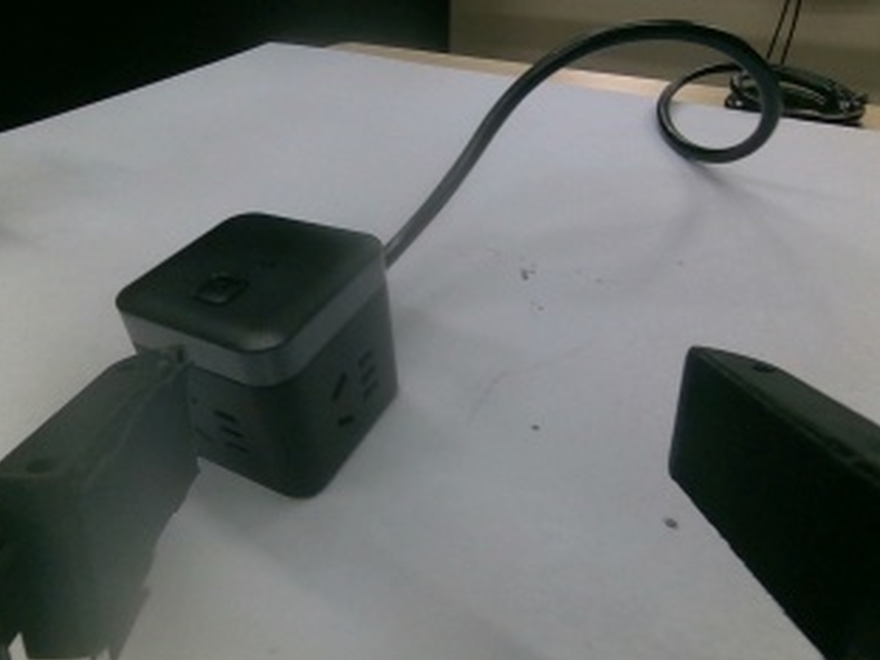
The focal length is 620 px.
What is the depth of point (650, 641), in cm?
13.7
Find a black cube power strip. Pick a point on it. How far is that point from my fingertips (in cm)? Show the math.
Where the fingertips would meet: at (425, 373), depth ≈ 11.2 cm
Black cube power strip: at (266, 300), depth ≈ 15.7 cm
Forward = object depth - fingertip depth = 15.7 - 11.2 = 4.5 cm
Right of the fingertips ≈ -3.7 cm
Down from the fingertips ≈ -1.6 cm
Straight-line distance = √(forward² + right² + down²) = √(4.5² + (-3.7)² + (-1.6)²) = 6.0 cm
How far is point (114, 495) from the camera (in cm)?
7.2
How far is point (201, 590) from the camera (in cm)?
15.9
